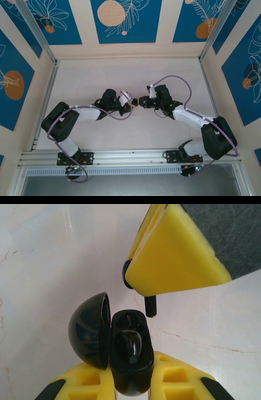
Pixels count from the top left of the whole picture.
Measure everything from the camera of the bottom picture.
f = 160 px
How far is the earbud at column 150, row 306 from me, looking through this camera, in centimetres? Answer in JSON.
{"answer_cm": 8.6}

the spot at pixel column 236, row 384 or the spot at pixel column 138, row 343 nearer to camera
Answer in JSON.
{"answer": "spot at pixel column 138, row 343"}

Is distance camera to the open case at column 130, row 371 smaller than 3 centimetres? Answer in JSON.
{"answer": false}

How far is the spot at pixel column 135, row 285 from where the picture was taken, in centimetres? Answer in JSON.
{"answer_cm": 7.5}

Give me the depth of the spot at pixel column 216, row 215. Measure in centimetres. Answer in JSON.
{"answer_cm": 5.1}

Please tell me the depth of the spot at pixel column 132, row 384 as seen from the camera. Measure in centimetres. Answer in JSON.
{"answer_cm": 6.8}

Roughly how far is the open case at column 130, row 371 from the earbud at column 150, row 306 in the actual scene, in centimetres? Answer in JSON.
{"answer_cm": 3.5}

